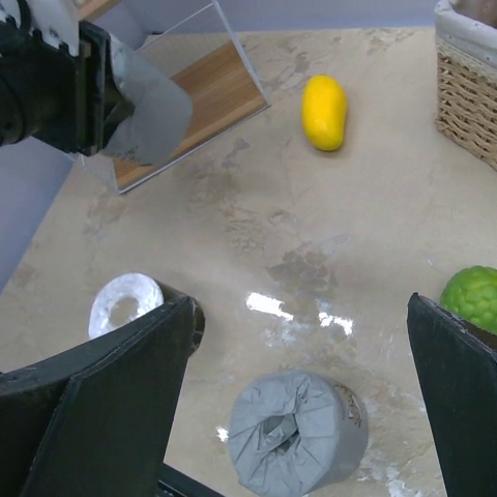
1. From this camera angle, which side of the grey roll at x=297, y=440 should you avoid searching to find the green lime at x=478, y=294: left or right?
left
2. Were the green lime at x=478, y=294 moved across to the gripper's other side, would it appear right of the gripper in the image?
no
3. Trimming the image from the top edge downward, which of the green lime at x=478, y=294 or the grey roll at x=297, y=440 stays visible longer?
the grey roll
